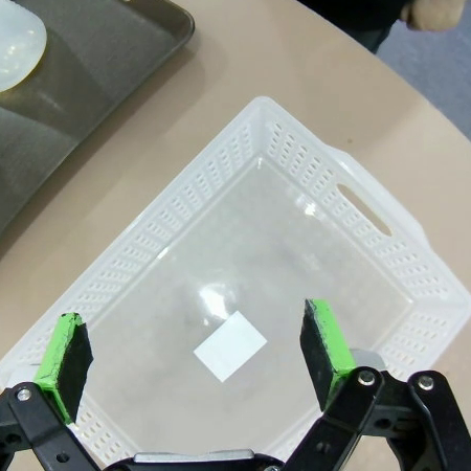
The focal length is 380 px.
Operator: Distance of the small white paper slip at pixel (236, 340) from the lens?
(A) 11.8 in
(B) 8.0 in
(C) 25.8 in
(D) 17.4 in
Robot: A
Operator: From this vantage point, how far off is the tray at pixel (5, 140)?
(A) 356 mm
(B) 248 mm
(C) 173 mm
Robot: A
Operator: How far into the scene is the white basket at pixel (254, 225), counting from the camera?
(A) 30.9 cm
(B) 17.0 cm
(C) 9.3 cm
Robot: A
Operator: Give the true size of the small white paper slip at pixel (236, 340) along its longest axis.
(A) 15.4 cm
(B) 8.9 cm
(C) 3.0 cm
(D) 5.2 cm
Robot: D
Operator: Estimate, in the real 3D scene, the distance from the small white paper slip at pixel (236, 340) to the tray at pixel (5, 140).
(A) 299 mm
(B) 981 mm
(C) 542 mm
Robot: A
